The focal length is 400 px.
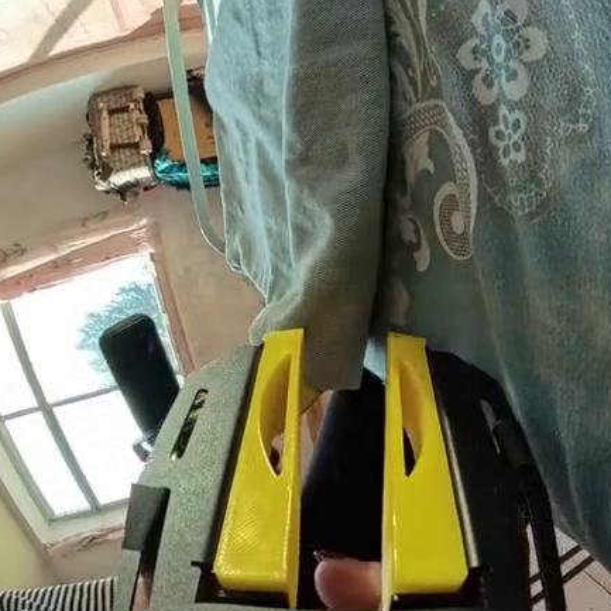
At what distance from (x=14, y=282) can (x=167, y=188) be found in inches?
76.95

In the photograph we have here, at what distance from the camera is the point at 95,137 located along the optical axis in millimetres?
2886

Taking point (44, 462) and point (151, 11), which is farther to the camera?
point (44, 462)

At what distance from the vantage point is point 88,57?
2.342 m

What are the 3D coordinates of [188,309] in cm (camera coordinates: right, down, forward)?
(-136.3, 3.4, 452.2)

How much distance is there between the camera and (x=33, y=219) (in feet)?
11.783

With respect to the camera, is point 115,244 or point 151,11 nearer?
point 151,11

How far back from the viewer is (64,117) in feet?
9.825

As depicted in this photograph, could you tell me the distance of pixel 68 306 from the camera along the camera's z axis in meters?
4.249

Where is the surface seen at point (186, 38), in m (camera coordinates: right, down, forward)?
(-0.877, -1.921, 2.472)

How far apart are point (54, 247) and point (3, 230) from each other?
0.629 m

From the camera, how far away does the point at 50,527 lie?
15.389 feet

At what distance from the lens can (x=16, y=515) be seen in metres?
4.145

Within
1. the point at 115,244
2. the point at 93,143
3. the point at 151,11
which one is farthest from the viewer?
the point at 115,244

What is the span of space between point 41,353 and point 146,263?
1.782 meters

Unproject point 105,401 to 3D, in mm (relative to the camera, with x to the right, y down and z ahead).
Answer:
(-2633, 1185, 4733)

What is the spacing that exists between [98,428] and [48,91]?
13.386 ft

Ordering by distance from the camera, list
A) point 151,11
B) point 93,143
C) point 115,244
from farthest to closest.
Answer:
point 115,244 > point 93,143 > point 151,11

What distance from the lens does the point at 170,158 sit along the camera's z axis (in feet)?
10.438

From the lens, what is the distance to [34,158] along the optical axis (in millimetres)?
3455

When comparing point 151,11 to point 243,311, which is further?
point 243,311

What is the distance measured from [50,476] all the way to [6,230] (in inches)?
135.69

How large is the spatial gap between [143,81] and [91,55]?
1.752ft
